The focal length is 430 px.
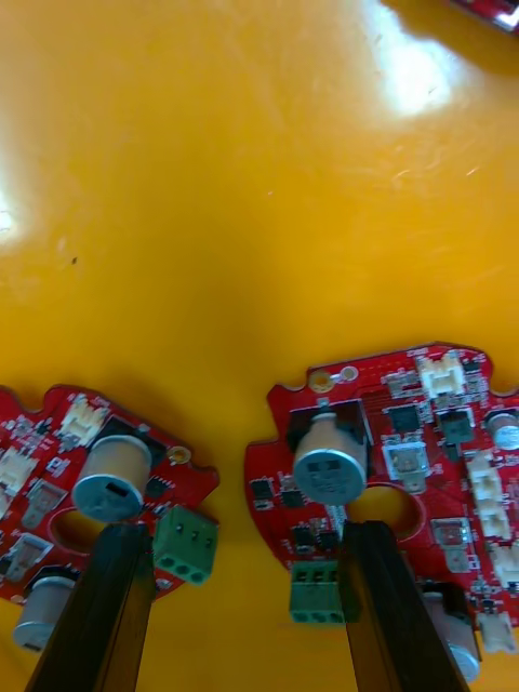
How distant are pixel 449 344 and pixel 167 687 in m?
0.168

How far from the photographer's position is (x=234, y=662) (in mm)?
152

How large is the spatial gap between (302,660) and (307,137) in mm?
166

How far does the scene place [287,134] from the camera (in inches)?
3.50

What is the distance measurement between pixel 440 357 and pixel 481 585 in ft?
0.228

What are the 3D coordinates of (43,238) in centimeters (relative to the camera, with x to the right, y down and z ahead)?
(-4.9, -2.3, 10.2)

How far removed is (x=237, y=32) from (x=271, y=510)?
4.60 inches

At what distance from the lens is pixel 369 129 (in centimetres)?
8.7

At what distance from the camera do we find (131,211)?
97 millimetres

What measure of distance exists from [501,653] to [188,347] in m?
0.141

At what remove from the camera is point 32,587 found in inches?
5.21

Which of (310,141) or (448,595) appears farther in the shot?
(448,595)

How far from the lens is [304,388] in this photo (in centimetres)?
10.3

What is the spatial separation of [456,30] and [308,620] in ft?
0.466

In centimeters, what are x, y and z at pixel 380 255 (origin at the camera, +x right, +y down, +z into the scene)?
(3.0, -1.8, 9.6)

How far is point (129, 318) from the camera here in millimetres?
107

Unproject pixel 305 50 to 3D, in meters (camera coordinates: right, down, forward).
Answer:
(0.011, -0.056, 0.083)

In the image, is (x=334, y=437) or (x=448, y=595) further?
(x=448, y=595)

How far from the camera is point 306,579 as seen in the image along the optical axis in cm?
12.1

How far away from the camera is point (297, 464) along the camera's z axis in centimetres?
9.2
